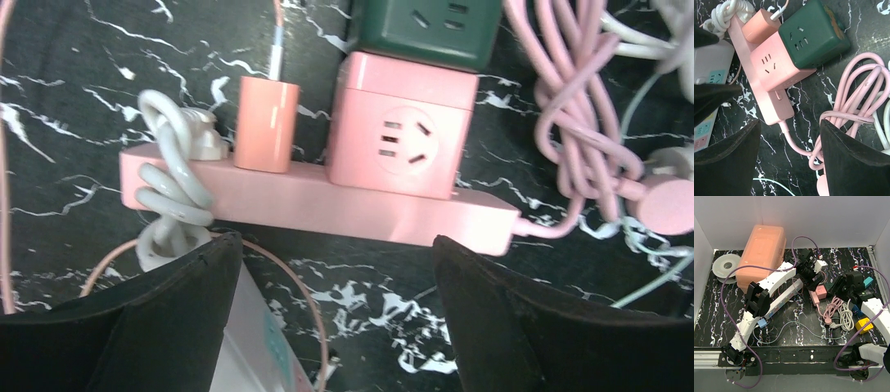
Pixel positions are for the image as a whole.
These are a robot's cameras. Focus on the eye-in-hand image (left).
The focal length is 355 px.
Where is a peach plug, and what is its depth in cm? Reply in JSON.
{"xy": [265, 123], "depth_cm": 16.1}
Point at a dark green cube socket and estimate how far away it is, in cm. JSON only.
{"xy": [426, 27], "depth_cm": 13.9}
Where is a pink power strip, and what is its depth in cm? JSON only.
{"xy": [327, 196], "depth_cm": 17.1}
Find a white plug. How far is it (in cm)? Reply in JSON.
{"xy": [200, 139], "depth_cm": 16.5}
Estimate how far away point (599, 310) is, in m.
0.072
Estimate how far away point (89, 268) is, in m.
0.212
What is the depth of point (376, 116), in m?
0.155
